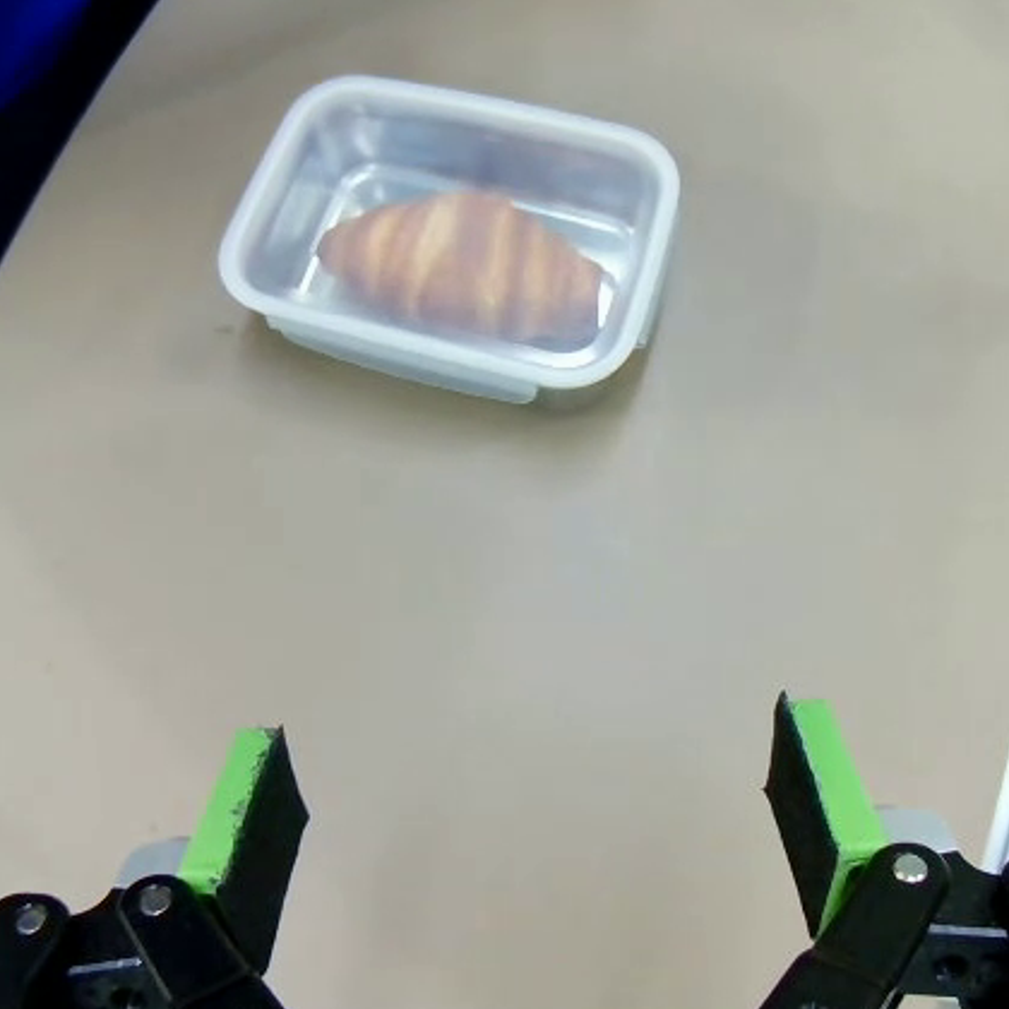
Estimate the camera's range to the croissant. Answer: 391 millimetres
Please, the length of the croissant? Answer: 138 millimetres
